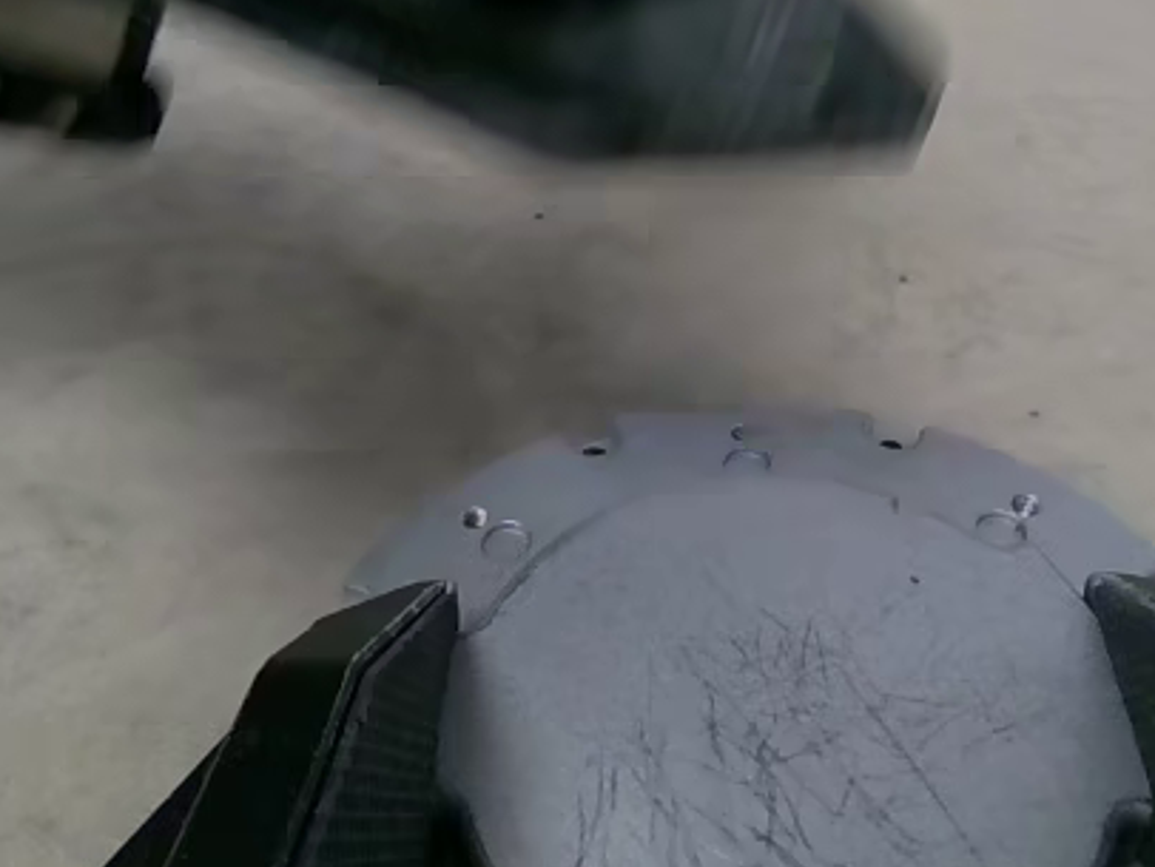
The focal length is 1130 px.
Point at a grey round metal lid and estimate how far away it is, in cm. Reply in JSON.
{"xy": [795, 763], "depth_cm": 9.4}
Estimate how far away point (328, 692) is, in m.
0.077
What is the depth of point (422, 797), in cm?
9.0
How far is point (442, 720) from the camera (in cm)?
9.7
